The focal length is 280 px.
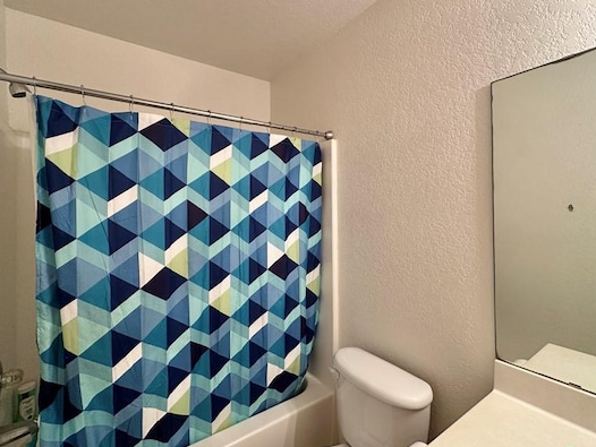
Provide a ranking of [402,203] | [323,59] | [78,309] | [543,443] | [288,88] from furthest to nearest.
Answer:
[288,88], [323,59], [402,203], [78,309], [543,443]

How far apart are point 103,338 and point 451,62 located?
1556mm

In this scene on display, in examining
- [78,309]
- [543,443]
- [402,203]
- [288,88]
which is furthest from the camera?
[288,88]

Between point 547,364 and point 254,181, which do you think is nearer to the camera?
point 547,364

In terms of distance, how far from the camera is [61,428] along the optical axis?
1.00 metres

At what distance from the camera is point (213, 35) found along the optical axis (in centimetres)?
145

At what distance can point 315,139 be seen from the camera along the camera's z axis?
162 cm

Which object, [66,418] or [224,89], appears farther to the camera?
[224,89]

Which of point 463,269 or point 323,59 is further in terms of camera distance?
point 323,59

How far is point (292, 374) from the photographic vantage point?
146 cm

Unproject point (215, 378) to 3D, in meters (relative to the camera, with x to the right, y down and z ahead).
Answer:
(-0.35, 0.67, 1.25)

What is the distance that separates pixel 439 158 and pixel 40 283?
143 centimetres

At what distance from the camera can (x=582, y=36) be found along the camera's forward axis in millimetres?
699

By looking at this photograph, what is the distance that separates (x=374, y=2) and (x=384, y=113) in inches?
20.1

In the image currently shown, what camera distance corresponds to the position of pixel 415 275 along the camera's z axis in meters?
1.11

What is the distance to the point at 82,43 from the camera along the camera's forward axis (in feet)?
4.57

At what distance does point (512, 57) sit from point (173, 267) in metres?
1.36

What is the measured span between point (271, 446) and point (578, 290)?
1321mm

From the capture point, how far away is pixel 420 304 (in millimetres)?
1105

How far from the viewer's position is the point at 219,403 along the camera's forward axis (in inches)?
49.8

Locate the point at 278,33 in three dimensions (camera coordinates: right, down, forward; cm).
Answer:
(-10, -101, 143)

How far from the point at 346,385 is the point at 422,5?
156 centimetres

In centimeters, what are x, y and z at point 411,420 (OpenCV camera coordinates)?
(40, 69, 101)
